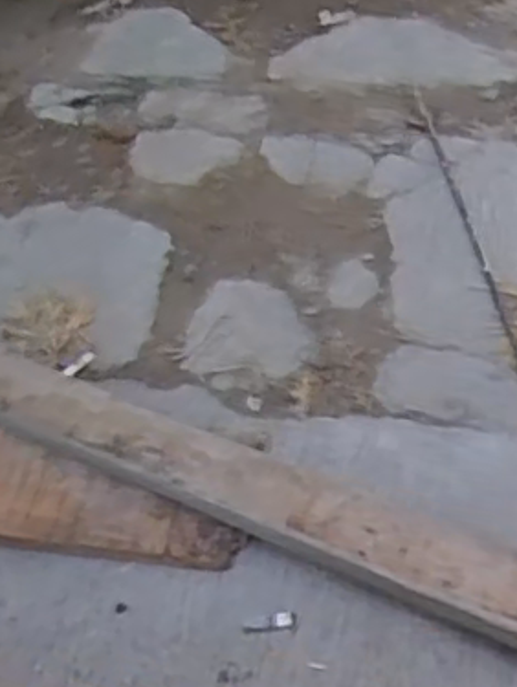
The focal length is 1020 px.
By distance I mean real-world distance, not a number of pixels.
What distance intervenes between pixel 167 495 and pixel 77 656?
4.98 inches

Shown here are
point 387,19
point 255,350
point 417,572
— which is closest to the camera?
point 417,572

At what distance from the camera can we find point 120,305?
0.923m

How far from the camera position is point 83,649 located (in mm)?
750

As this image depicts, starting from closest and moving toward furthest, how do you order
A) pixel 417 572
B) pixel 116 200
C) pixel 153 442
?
1. pixel 417 572
2. pixel 153 442
3. pixel 116 200

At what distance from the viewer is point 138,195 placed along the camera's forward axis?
3.250 feet

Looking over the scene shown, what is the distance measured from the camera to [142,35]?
1.146 m

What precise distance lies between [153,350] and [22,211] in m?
0.221

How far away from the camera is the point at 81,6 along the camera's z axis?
1.169 m

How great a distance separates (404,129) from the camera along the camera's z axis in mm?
1016

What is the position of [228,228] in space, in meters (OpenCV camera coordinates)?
(-0.028, -0.109, 0.957)

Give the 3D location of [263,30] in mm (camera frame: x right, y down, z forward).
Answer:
(5, -350, 1118)

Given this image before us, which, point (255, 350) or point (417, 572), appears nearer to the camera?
point (417, 572)

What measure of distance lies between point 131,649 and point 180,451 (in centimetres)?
14.3

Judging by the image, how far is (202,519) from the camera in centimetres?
77.4

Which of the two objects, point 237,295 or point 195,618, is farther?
point 237,295

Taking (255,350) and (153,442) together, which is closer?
(153,442)

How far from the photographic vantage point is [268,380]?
33.98 inches

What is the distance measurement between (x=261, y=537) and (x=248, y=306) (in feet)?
0.754

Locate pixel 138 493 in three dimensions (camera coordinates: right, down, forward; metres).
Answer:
(-0.090, 0.112, 0.788)

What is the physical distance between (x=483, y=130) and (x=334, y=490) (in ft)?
1.419

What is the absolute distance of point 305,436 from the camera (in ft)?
2.729

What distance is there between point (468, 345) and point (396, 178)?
0.646 feet
